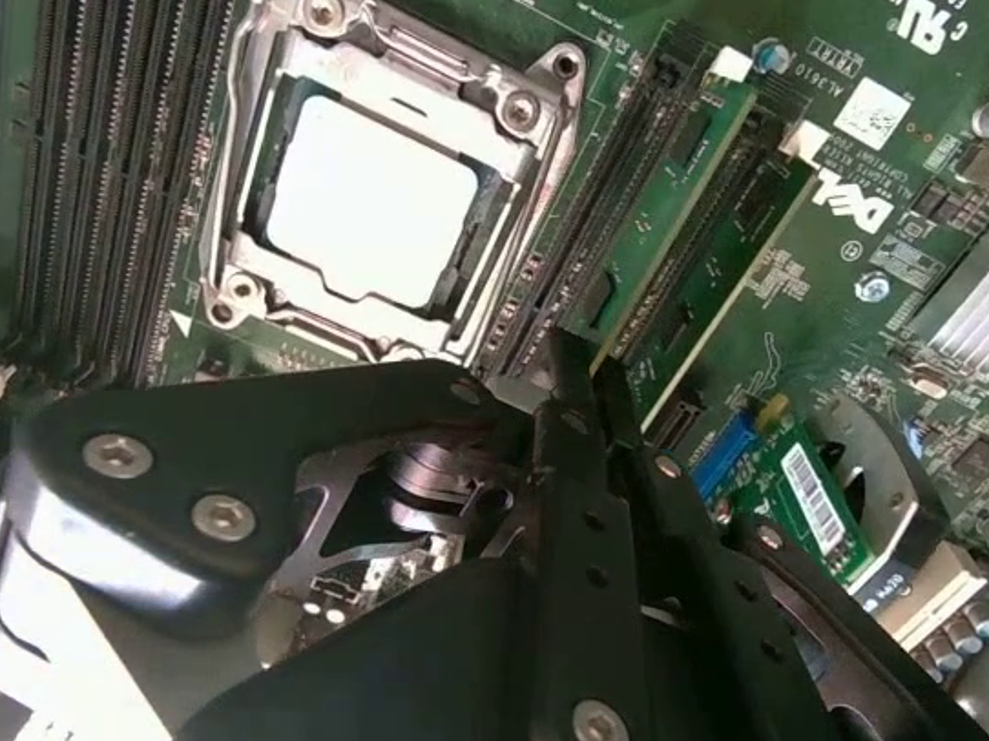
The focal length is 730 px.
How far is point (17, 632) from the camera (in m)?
0.078
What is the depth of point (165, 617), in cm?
7.0
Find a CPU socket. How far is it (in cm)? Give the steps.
Pixel: (395, 163)
Opposite edges: (342, 355), (422, 23)
Apparent size = sqrt((422 - 342)^2 + (355 - 23)^2) = 342 px
Physical size ≈ 8.4 cm
Distance = focal length * physical size / apparent size = 730 * 8.4 / 342 = 17.9 cm
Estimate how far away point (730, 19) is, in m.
0.154
